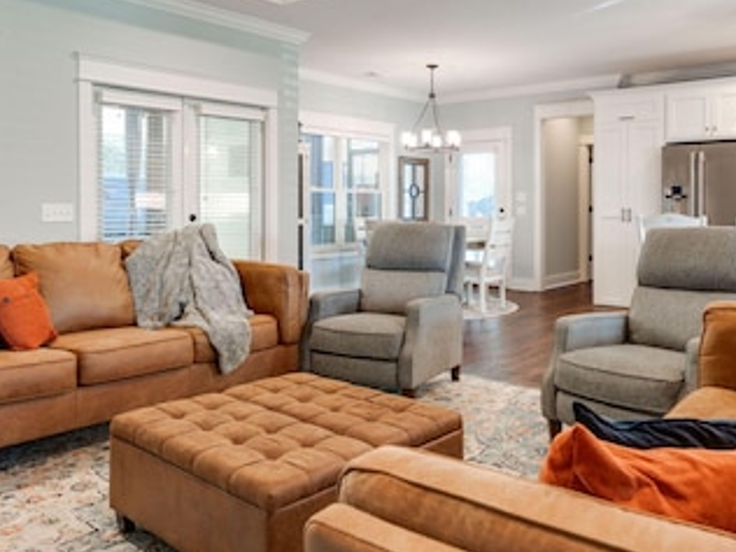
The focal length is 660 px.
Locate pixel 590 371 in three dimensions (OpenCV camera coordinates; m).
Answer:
(0.96, 0.40, 2.88)

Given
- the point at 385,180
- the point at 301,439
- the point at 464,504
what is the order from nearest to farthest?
the point at 464,504 → the point at 301,439 → the point at 385,180

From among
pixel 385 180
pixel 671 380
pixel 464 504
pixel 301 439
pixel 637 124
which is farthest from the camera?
pixel 385 180

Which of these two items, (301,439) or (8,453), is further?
(8,453)

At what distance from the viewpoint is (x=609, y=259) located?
7.18 m

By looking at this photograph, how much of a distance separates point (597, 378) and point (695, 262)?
0.84 m

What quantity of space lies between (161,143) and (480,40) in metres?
2.96

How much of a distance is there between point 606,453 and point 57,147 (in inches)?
161

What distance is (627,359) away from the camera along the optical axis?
2885 mm

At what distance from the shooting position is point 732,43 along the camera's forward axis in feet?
19.1

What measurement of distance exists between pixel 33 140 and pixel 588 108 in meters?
5.92

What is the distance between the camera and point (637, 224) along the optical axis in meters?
6.94

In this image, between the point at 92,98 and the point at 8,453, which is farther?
the point at 92,98

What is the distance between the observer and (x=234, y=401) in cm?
252

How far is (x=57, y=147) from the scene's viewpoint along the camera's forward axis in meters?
4.14

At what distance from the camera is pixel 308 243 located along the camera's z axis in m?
7.30

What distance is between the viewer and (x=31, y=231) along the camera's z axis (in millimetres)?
4071

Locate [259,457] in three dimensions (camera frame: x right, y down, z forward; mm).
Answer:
(-317, 522, 2001)

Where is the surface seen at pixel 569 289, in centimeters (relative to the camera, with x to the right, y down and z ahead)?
(257, 14, 844)

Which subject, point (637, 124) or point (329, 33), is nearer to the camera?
point (329, 33)

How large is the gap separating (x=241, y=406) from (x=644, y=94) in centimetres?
599

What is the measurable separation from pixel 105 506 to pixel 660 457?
2259 mm

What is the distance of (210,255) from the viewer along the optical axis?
398 centimetres
